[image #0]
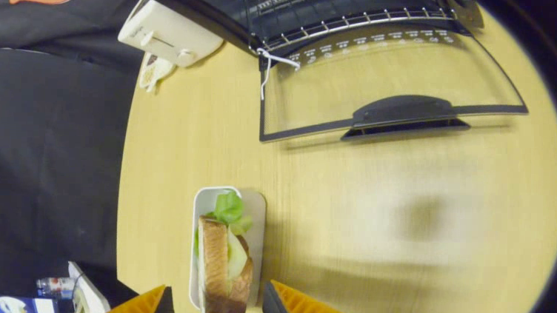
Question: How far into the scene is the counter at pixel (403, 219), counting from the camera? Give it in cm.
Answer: About 16.6 cm.

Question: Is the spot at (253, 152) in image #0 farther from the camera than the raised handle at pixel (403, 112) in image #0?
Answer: Yep.

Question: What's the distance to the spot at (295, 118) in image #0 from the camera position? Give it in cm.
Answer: Around 24.4 cm.

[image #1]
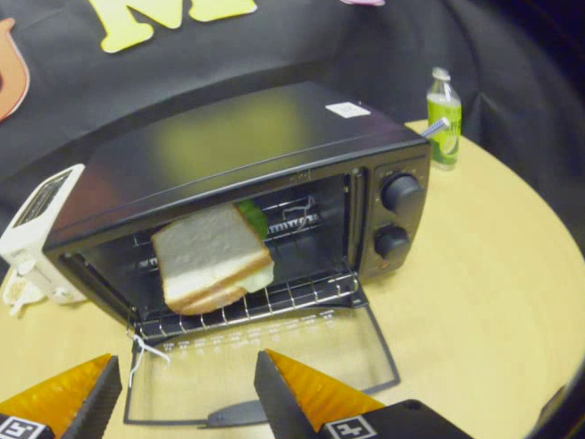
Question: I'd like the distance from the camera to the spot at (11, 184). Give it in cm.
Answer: Its depth is about 42.7 cm.

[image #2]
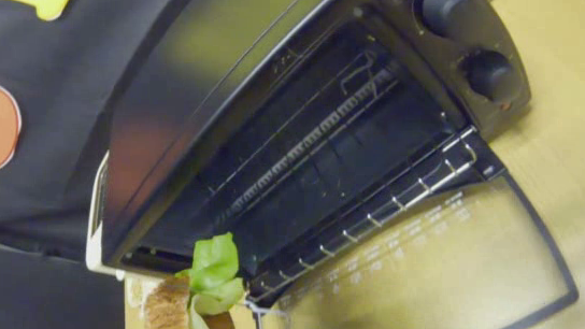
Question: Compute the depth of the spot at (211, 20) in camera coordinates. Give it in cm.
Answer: Close to 22.6 cm.

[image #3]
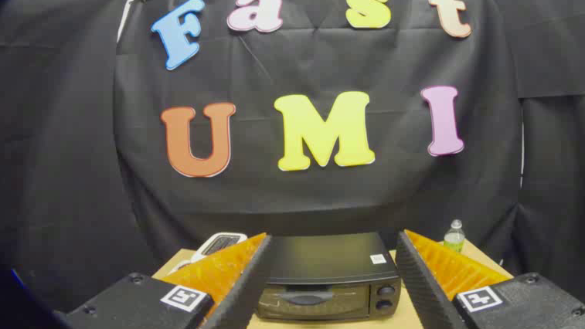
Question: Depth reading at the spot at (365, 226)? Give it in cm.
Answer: It's about 84.4 cm away.

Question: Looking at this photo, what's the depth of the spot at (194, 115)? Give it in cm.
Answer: Estimated at 88.5 cm.

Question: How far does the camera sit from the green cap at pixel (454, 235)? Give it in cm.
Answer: It's 53.8 cm away.

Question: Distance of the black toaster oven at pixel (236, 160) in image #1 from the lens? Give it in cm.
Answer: Approximately 19.1 cm.

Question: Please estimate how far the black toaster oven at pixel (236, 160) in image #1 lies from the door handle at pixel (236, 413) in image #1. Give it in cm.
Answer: The distance is about 22.1 cm.

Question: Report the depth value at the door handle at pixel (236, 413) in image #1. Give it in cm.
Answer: Roughly 18.2 cm.

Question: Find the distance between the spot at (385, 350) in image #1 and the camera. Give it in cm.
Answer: It's roughly 24.3 cm from the lens.

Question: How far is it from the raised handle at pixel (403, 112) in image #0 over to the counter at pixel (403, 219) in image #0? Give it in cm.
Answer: 9.0 cm or so.

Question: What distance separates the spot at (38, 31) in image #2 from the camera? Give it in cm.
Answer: Its depth is about 44.9 cm.

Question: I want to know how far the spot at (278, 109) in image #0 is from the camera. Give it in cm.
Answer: That's 25.9 cm.

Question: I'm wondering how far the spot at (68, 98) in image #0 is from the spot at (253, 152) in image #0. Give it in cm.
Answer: ~72.5 cm

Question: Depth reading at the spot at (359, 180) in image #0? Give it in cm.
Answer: It's about 19.5 cm away.

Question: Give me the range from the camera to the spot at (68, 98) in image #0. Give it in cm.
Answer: The spot at (68, 98) in image #0 sits about 54.7 cm away.

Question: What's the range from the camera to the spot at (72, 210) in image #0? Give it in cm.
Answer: It's roughly 56.1 cm from the lens.

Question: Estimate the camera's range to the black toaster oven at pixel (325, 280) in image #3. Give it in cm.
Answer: The black toaster oven at pixel (325, 280) in image #3 sits about 43.1 cm away.

